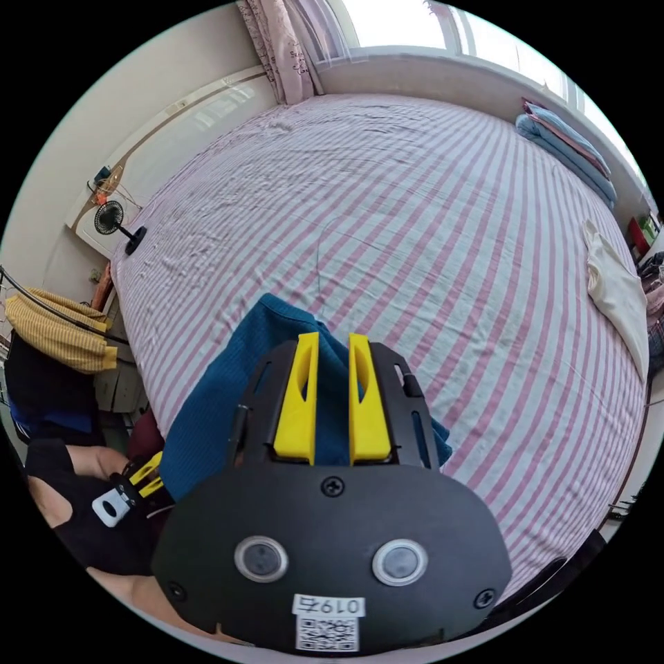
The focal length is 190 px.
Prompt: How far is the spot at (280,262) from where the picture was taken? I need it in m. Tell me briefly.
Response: From the viewpoint of this photo, the spot at (280,262) is 0.343 meters away.

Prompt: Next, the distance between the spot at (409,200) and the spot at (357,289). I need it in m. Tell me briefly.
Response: The distance separating the spot at (409,200) and the spot at (357,289) is roughly 0.240 meters.

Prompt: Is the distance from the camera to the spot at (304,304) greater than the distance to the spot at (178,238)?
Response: No.

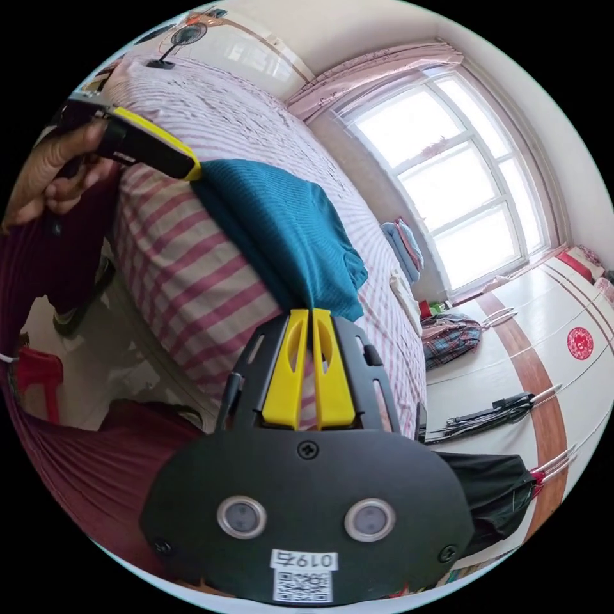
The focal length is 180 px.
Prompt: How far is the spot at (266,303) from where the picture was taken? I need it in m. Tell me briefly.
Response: From the viewpoint of this photo, the spot at (266,303) is 0.216 meters away.

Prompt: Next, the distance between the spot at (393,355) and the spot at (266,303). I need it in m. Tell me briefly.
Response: The distance separating the spot at (393,355) and the spot at (266,303) is roughly 0.422 meters.

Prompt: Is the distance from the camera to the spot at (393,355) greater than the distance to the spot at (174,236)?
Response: Yes.

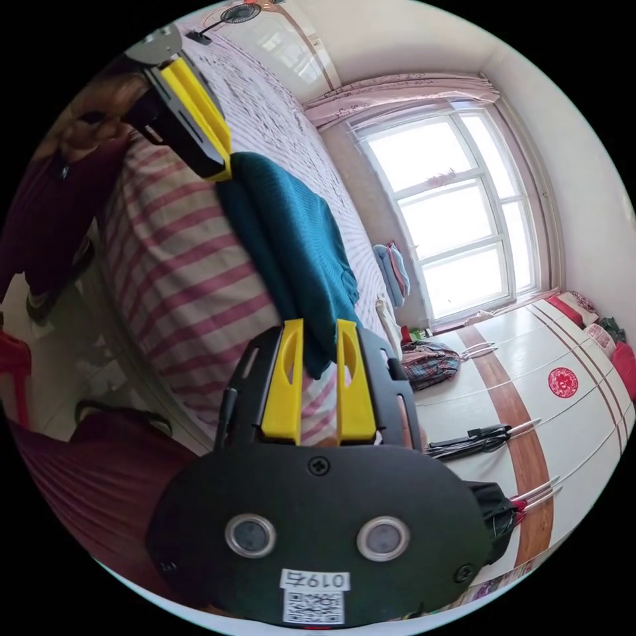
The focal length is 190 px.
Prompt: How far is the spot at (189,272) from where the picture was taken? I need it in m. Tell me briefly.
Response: From the viewpoint of this photo, the spot at (189,272) is 0.170 meters away.

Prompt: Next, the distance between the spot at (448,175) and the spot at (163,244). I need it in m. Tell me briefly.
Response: The distance separating the spot at (448,175) and the spot at (163,244) is roughly 3.192 meters.

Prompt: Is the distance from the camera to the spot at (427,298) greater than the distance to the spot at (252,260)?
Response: Yes.

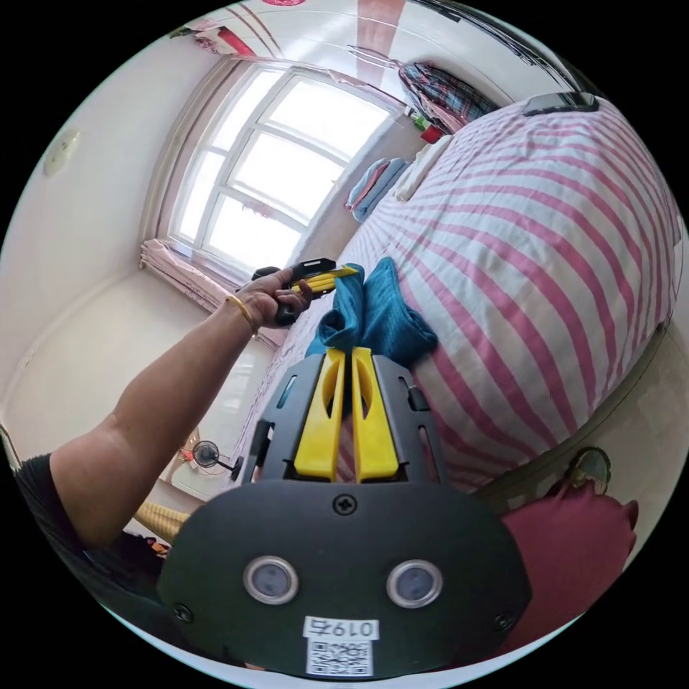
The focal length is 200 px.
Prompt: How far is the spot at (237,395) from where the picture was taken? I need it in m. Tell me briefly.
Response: From the viewpoint of this photo, the spot at (237,395) is 2.169 meters away.

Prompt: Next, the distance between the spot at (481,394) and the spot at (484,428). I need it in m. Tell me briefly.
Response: The distance separating the spot at (481,394) and the spot at (484,428) is roughly 0.050 meters.

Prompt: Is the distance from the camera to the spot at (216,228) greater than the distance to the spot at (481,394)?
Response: Yes.

